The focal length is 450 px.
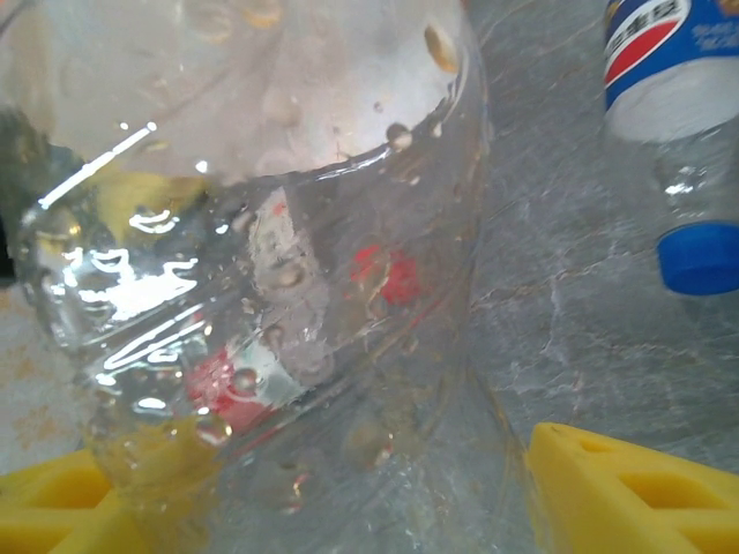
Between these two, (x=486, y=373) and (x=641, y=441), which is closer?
(x=641, y=441)

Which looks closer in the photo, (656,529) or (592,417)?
(656,529)

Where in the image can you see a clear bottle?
(266, 231)

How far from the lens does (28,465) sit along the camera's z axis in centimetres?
61.5

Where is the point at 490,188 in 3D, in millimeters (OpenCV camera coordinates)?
(79, -58, 309)

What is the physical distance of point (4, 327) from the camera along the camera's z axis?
1.969ft

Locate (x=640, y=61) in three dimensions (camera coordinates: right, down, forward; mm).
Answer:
(124, -99, 208)

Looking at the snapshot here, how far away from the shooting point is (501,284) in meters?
0.270

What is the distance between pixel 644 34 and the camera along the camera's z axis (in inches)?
8.36

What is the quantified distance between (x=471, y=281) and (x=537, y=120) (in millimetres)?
123

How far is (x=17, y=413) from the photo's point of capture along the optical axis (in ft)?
1.997

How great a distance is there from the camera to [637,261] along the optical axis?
0.223 m

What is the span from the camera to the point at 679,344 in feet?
0.644

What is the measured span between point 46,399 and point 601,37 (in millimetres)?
777

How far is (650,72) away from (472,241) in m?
0.133

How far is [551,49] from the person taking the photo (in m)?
0.330

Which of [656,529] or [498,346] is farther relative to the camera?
[498,346]
